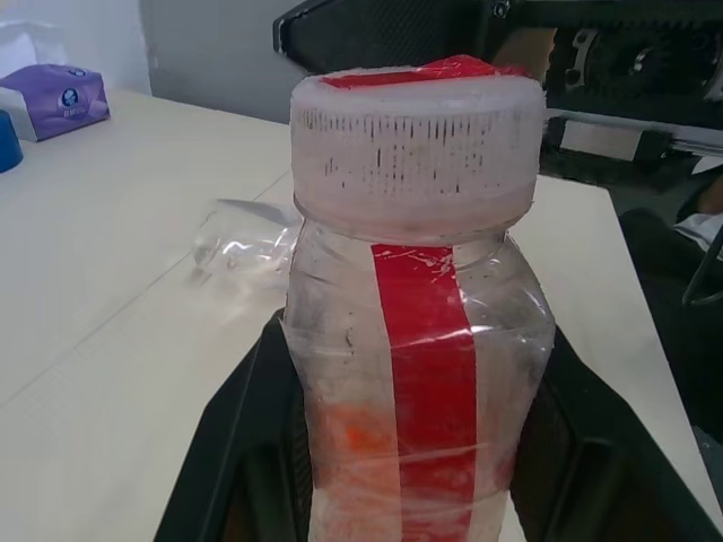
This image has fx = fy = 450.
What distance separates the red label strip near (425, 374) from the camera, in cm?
5.9 centimeters
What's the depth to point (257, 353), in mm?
71 millimeters
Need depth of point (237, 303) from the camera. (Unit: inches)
12.5 inches
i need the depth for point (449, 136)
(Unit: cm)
5.5 centimeters
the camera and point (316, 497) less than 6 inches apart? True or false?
True
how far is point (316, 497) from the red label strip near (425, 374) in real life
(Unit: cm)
3.3 centimeters
